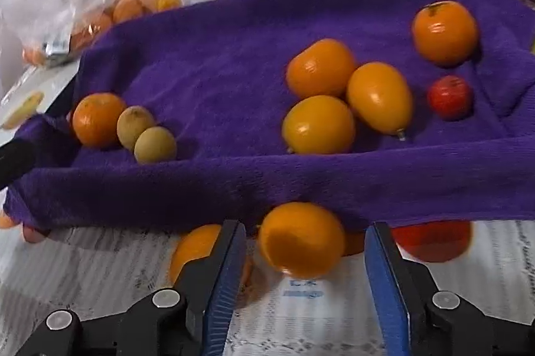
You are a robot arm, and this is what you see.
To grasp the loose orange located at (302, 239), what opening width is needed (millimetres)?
Something like 34 millimetres.
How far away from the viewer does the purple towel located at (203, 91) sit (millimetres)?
Somewhere near 256 millimetres.
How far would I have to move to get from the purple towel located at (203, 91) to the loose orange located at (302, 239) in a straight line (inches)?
I get 6.3 inches.
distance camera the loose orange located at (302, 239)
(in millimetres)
I'd say 133 millimetres.
